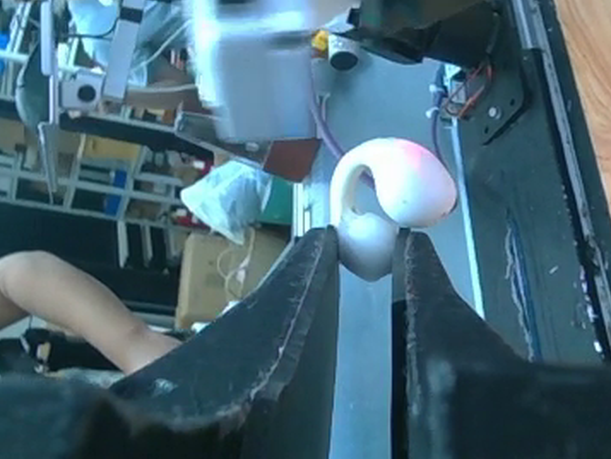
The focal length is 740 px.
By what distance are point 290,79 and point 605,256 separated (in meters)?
0.37

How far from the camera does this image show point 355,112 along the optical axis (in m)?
0.96

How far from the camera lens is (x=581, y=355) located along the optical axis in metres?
0.48

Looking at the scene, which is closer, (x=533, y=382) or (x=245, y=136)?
(x=533, y=382)

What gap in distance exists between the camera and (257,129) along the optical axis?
0.593 feet

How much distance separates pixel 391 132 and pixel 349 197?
708 mm

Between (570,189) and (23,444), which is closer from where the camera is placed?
(23,444)

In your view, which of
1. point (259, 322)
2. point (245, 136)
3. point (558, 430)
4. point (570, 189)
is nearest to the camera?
point (558, 430)

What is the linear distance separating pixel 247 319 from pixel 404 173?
4.9 cm

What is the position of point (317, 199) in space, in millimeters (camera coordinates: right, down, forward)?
(19, -43, 1033)

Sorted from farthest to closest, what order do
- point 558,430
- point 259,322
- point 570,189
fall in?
1. point 570,189
2. point 259,322
3. point 558,430

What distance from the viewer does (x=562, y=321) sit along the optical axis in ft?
1.64

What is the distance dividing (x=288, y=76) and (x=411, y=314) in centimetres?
8.5

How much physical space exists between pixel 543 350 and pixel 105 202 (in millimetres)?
4982

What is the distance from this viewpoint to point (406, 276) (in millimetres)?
113

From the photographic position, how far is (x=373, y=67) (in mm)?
919

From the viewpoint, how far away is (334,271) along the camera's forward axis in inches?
4.59

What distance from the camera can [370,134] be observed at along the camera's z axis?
0.89m

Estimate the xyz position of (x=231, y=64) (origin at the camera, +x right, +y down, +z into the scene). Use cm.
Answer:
(-1.6, -3.6, 16.0)

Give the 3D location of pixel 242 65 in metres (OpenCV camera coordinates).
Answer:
(-0.014, -0.036, 0.162)

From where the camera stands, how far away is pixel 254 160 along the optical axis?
1.09 metres

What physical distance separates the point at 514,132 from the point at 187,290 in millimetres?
3592

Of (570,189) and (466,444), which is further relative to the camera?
(570,189)
